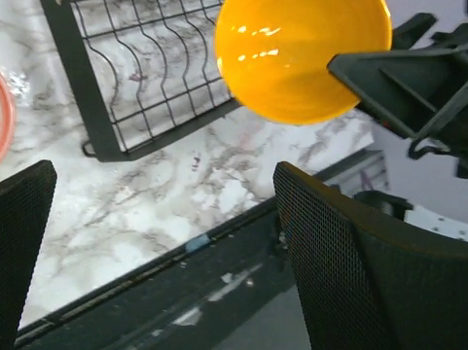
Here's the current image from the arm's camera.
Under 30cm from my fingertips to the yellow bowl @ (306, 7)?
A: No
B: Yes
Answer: B
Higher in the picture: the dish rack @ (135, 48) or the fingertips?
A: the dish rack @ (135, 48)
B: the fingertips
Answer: A
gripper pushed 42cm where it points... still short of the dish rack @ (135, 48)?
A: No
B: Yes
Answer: A
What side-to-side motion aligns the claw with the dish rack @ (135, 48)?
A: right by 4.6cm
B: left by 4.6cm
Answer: B
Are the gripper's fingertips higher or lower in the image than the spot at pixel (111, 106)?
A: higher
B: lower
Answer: B
